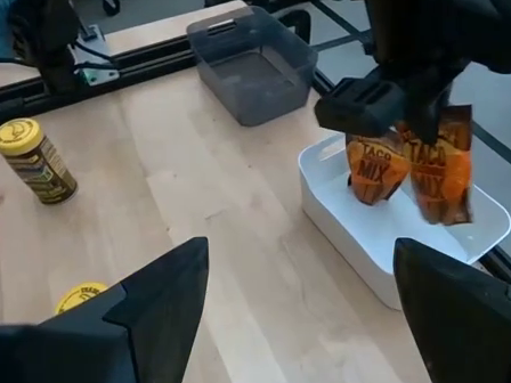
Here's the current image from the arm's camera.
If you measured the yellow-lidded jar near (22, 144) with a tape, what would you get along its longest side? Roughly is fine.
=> 11 centimeters
